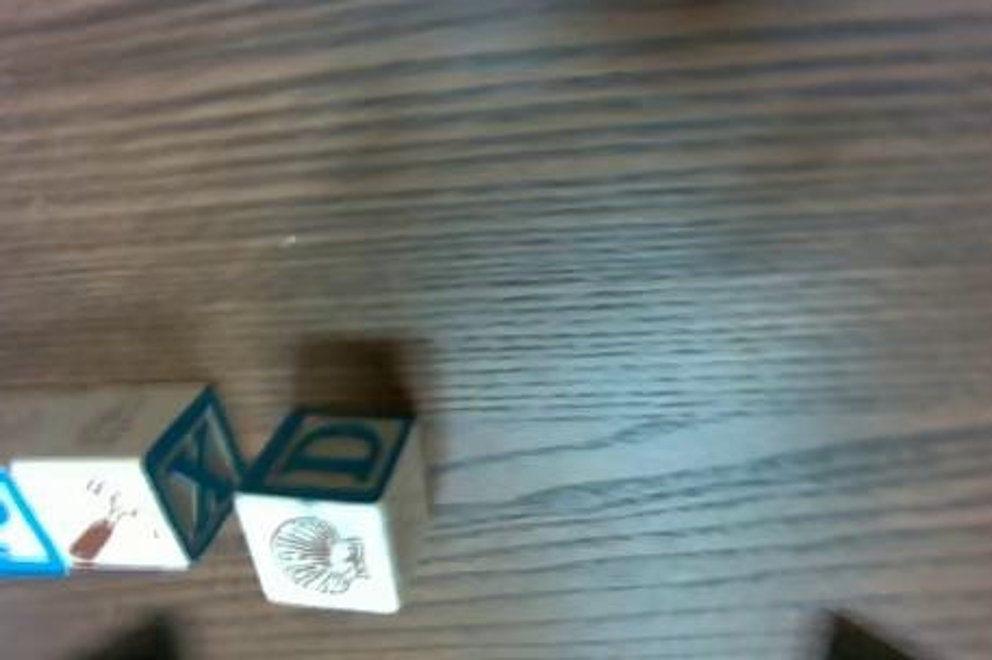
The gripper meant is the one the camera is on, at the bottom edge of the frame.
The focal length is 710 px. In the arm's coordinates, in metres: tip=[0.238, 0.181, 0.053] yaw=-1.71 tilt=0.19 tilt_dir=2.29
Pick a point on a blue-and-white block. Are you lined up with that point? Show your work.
Blue-and-white block: pixel (81, 478)
Spot straight below the gripper: (536, 393)
Error right in the picture ≈ -0.088 m
Error up in the picture ≈ -0.010 m
Picture right, in the arm's axes = (cos(yaw), sin(yaw)) = (cos(-1.71), sin(-1.71)) = (-0.139, -0.990)
Picture up, in the arm's axes = (-sin(yaw), cos(yaw)) = (0.990, -0.139)
Move = error right × picture right + error up × picture up = -0.088 × (-0.139, -0.990) + (-0.010) × (0.990, -0.139) = (0.002, 0.089) m
Target = tip + move = (0.238, 0.181) + (0.002, 0.089) = (0.240, 0.270) m
Length of the move = √(0.002² + 0.089²) = 0.089 m
Lined up (within 0.02 m)? 0.089 ≥ 0.02, so no
